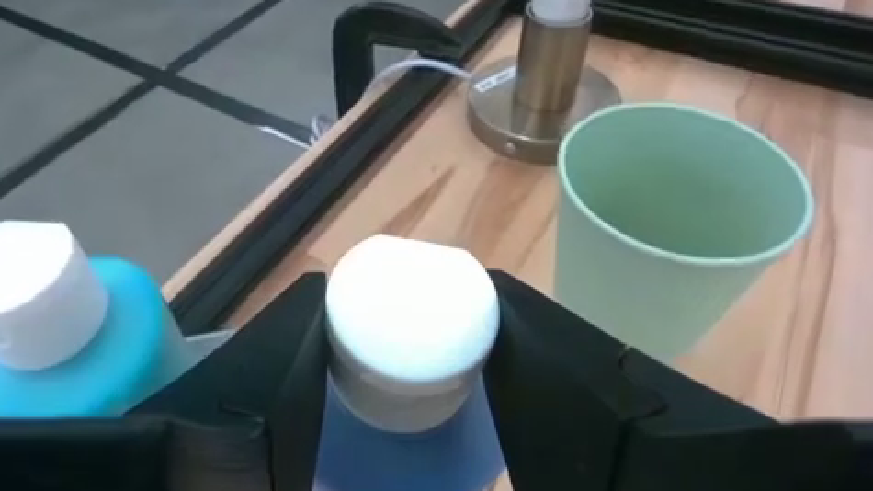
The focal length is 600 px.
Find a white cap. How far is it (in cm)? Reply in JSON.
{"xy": [412, 306], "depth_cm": 8.9}
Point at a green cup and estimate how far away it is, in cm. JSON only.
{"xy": [686, 190], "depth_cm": 24.1}
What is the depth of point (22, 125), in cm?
188.7
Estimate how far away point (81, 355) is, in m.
0.13
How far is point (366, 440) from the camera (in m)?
0.10
